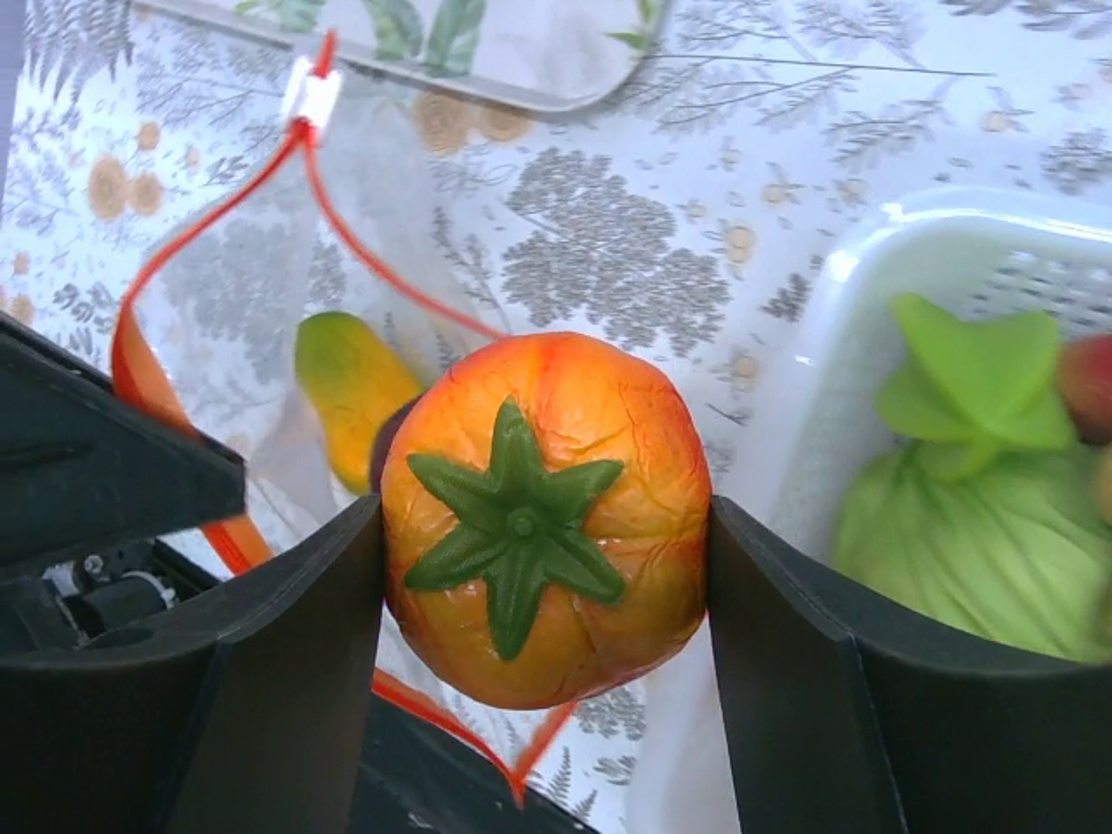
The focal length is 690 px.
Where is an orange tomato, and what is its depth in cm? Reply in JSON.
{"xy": [562, 586], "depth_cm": 12.0}
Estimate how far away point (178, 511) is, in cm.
15.4
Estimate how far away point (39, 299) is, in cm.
53.0
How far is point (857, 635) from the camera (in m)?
0.07
